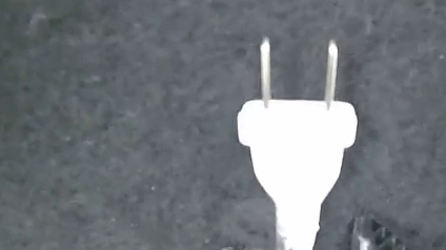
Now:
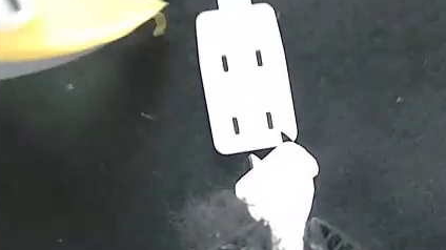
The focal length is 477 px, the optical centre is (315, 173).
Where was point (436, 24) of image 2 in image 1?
out of view
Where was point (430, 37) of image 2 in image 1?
out of view
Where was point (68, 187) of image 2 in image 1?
out of view
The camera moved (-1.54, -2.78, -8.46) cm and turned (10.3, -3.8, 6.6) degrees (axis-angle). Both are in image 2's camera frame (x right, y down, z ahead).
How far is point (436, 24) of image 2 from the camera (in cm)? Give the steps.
Same point in image 1: out of view, so can't triangulate
Depth ≈ 18.3 cm
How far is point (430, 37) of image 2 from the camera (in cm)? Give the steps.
Same point in image 1: out of view, so can't triangulate
Depth ≈ 18.4 cm
